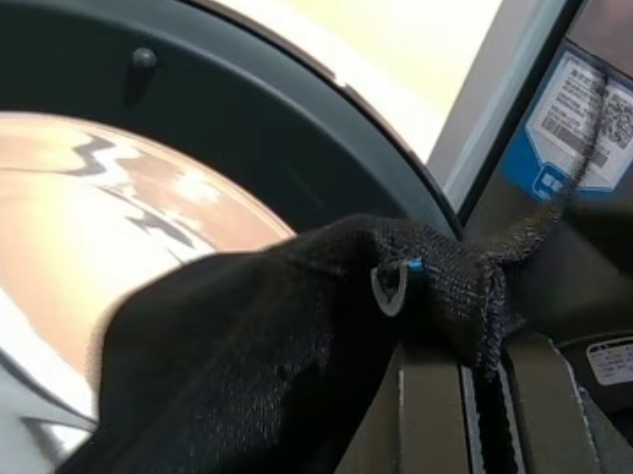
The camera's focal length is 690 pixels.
[INFO] point-to-point distance the point at <535, 127>–the point at <212, 388> (inches): 11.3
[INFO] point-to-point distance the point at <438, 247>–the point at <535, 148> (inches): 10.5
[INFO] point-to-point distance the point at <110, 192>–the point at <598, 7> (inches): 9.4
[INFO] estimated depth of the point at <531, 392> (inches): 3.4
[INFO] excess range of the point at <535, 148> relative to the point at <438, 247> (inches): 9.6
[INFO] the point at <212, 388> distance to camera (inches): 4.3
[INFO] the point at <598, 7> observed depth (inches): 12.5
[INFO] the point at <110, 192> depth (inches): 12.5
